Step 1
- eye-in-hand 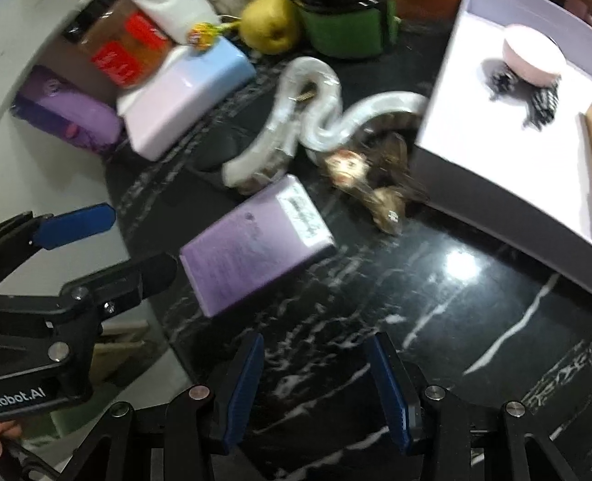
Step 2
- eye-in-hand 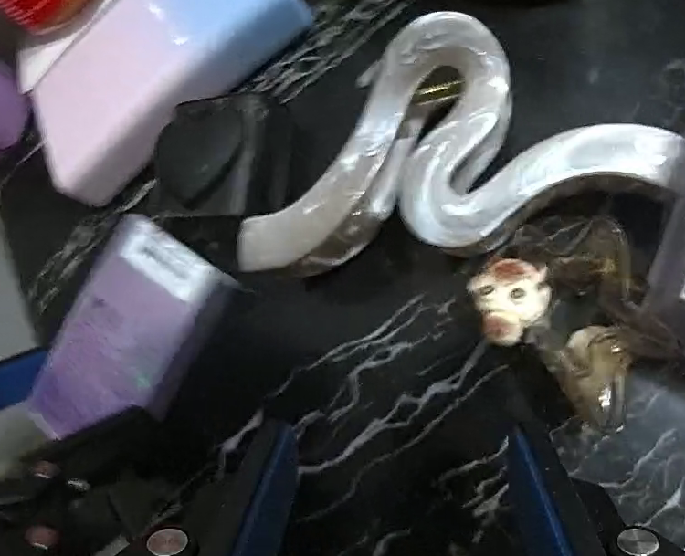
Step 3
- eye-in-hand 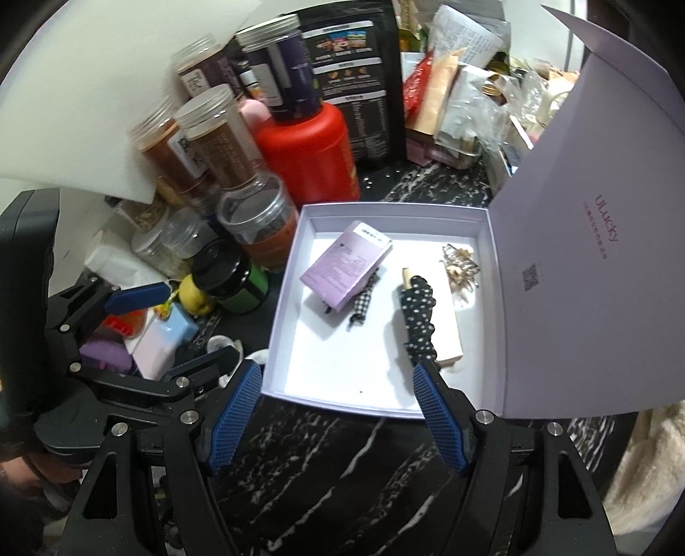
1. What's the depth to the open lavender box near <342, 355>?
I'd estimate 279 millimetres.
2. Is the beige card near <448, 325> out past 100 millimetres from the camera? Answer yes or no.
Yes
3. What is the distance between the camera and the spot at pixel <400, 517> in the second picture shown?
About 159 millimetres.
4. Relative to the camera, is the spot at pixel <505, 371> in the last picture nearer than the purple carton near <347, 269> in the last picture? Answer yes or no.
Yes
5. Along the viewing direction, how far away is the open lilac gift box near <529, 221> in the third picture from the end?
Roughly 97 millimetres from the viewpoint.
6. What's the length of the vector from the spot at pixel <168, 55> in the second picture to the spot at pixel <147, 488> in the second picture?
That's roughly 160 millimetres.
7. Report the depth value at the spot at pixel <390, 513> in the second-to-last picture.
That's 160 millimetres.
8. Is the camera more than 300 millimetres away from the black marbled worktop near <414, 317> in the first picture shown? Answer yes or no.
No
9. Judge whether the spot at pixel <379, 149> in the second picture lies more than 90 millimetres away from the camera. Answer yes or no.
Yes
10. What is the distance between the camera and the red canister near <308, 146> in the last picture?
234 millimetres from the camera.
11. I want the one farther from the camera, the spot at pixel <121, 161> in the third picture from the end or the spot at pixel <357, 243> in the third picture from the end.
The spot at pixel <121, 161> in the third picture from the end, it's more distant.
